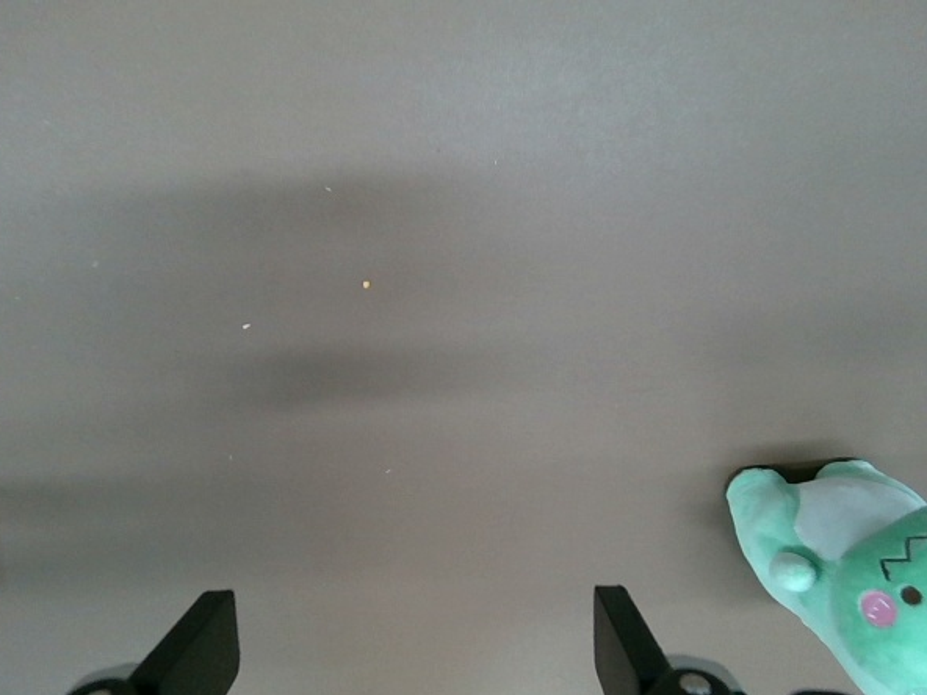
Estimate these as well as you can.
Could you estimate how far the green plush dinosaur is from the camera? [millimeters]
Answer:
335
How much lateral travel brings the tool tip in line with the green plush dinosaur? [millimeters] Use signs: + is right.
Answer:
229
